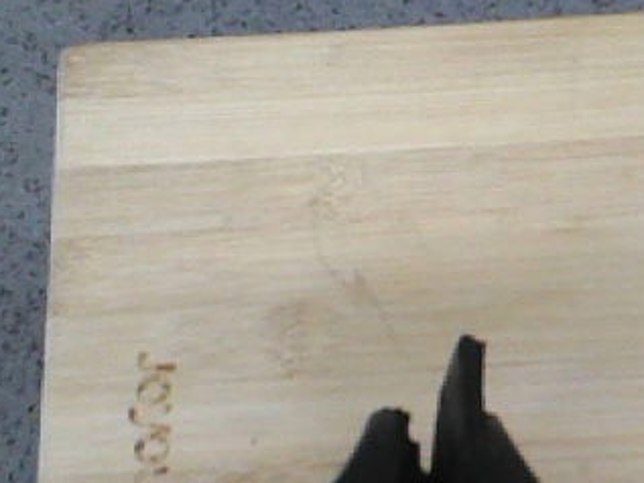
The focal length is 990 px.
By my estimate, the surface at (100, 78) is 0.263 meters from the camera.
From the lens, the surface at (439, 151) is about 0.246 meters away.
From the lens, the surface at (307, 419) is about 0.231 meters away.
By my estimate, the surface at (45, 291) is 0.267 meters from the camera.
The surface at (366, 341) sits 0.235 meters from the camera.
